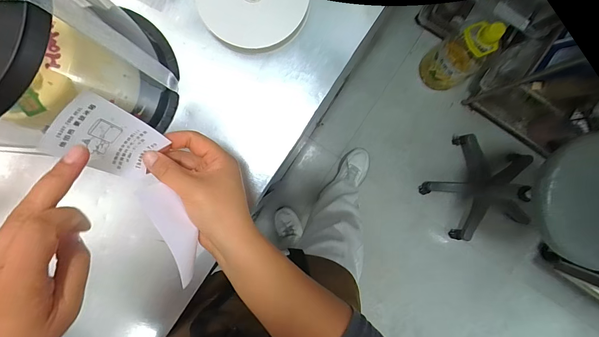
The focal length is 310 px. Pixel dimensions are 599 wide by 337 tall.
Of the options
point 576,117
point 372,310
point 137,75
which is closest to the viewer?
point 137,75

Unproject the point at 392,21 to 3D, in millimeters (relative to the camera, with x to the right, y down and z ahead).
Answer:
(356, -563, 1176)

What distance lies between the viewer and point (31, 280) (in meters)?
0.188

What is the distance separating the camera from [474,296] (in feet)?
3.955

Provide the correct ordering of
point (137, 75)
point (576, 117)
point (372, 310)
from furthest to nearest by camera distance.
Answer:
point (372, 310), point (576, 117), point (137, 75)

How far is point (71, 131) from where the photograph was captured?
0.223 m

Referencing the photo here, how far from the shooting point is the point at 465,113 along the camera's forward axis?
1.247 meters

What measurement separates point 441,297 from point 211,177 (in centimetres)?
128.2

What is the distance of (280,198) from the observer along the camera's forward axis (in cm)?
118.3

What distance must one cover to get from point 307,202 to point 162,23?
2.893 ft

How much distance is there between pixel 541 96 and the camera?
112.1 centimetres

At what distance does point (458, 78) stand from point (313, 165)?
1.965 feet

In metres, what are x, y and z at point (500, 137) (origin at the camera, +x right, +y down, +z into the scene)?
(0.804, -0.125, 1.227)

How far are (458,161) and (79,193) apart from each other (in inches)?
48.46

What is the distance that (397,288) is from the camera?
1.191 m

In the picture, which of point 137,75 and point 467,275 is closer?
point 137,75

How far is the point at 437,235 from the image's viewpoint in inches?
48.98

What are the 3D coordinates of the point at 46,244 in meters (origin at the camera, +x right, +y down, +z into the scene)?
(-0.155, 0.047, 0.188)

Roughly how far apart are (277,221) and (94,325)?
2.509ft

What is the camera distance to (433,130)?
1.207m

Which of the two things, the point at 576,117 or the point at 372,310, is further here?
the point at 372,310

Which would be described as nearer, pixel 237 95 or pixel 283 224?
pixel 237 95

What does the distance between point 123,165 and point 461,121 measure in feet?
4.177
